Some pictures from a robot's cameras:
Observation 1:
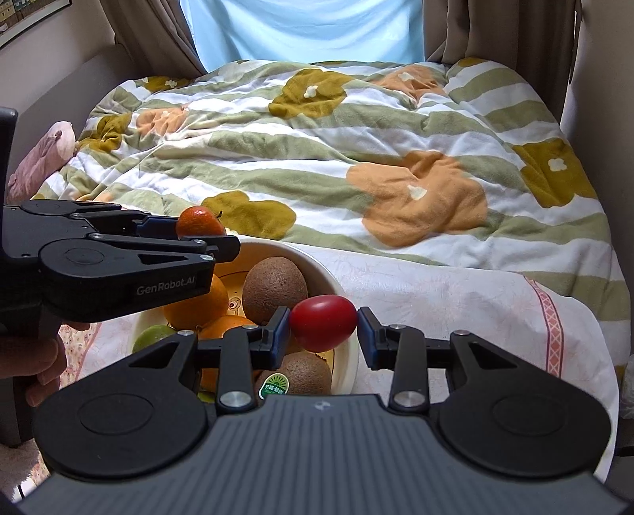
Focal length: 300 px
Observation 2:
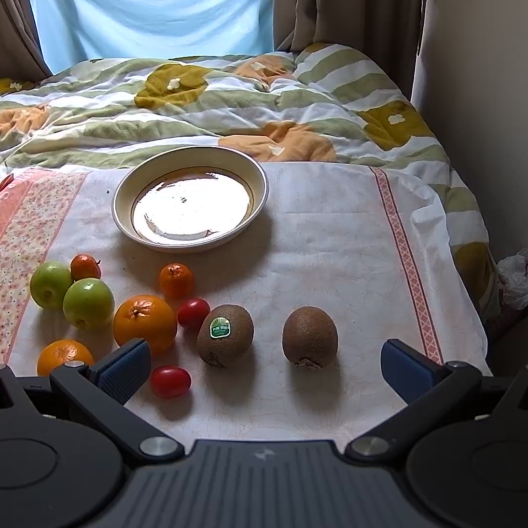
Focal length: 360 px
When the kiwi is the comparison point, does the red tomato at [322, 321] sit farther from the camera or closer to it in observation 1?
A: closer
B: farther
A: closer
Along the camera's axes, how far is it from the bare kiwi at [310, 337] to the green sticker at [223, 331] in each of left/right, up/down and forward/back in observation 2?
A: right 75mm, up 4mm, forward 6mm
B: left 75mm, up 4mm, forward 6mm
B: left 75mm, up 4mm, forward 6mm
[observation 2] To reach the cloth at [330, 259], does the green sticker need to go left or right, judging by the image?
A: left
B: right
B: right
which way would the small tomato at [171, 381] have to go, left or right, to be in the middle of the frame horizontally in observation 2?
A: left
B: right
B: right
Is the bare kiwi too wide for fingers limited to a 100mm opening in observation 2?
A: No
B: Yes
A: No
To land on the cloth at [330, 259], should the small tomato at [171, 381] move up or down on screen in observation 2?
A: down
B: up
B: up
